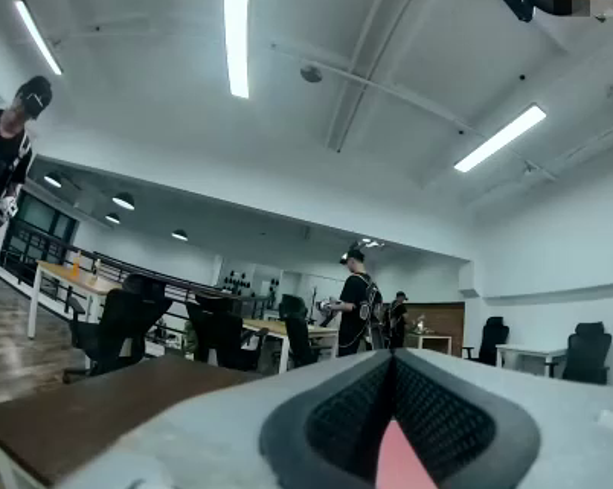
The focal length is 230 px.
Please tell me the depth of the spot at (x=299, y=76) as seen from the camera. In meters, please.
Answer: 2.34 m.
How far from the camera would you say the spot at (x=194, y=183) is (meters)?
Answer: 3.05 m.
How far away does the spot at (x=575, y=116) sit from the point where this was shot (meters)?
Answer: 1.09 m.
